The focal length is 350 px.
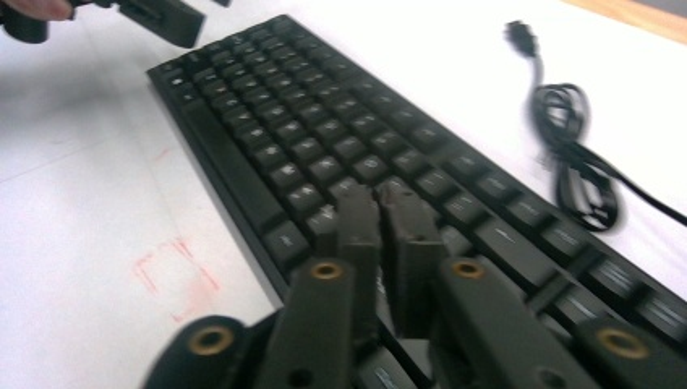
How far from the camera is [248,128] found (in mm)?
212

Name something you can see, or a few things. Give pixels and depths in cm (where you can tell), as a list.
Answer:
- cable [577, 162]
- keys [324, 166]: 18.7 cm

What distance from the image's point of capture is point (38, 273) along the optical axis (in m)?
0.179

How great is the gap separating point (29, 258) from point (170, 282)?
0.083m

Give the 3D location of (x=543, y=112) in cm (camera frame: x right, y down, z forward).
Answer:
(12.9, -5.3, 22.4)

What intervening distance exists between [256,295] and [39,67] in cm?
30.8

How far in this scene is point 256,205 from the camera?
0.579ft

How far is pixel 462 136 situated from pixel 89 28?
0.370 m

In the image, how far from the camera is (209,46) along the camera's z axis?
274mm

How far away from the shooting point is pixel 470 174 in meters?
0.175

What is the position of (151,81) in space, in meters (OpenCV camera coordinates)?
(-0.142, -0.084, 0.261)

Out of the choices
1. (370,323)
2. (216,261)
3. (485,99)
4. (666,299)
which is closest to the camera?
(370,323)

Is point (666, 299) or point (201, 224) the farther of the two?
point (201, 224)

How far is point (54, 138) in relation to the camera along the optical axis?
24.5 cm

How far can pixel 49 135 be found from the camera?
247 mm

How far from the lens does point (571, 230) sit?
0.500 ft

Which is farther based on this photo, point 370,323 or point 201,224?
point 201,224

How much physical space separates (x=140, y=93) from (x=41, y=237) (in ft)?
0.429
